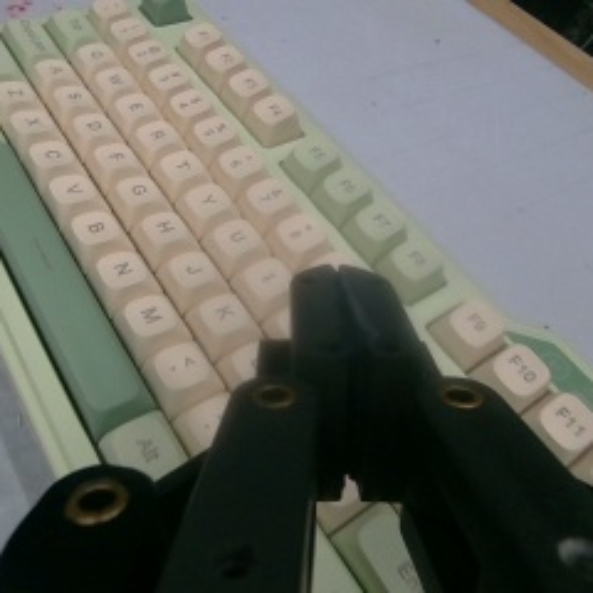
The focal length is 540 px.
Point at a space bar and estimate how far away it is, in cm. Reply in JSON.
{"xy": [107, 389], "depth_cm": 14.0}
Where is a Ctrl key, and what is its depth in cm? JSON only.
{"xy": [139, 445], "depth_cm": 13.3}
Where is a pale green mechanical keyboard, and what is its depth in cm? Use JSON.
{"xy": [142, 184], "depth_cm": 18.4}
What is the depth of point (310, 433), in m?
0.065
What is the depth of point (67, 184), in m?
0.178
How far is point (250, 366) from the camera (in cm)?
15.0
